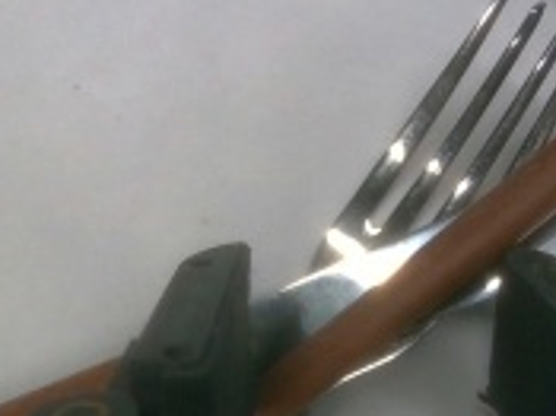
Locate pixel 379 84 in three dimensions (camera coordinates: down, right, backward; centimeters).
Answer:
(-2.2, 1.8, -12.2)

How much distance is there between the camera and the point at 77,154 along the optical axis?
0.434ft

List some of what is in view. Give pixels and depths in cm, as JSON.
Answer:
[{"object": "steel fork", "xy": [465, 109], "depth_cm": 11.8}]

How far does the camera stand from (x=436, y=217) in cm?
11.3

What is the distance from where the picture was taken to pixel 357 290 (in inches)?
4.28

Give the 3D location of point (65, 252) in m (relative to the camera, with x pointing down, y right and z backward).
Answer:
(0.008, -0.039, -0.130)

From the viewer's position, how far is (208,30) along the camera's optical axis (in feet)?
0.428

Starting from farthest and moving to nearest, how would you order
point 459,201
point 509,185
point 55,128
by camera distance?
point 55,128
point 459,201
point 509,185

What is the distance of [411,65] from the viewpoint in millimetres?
122

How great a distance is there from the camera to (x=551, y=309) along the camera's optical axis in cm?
7.5

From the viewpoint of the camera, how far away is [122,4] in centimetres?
13.5

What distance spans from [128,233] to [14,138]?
0.030 m

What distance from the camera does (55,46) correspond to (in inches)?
5.38

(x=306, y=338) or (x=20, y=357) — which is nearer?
(x=306, y=338)

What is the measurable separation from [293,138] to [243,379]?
51 millimetres

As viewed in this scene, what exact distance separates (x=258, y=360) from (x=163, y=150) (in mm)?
50

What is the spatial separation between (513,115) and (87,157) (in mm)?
77

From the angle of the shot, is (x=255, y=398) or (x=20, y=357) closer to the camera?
(x=255, y=398)
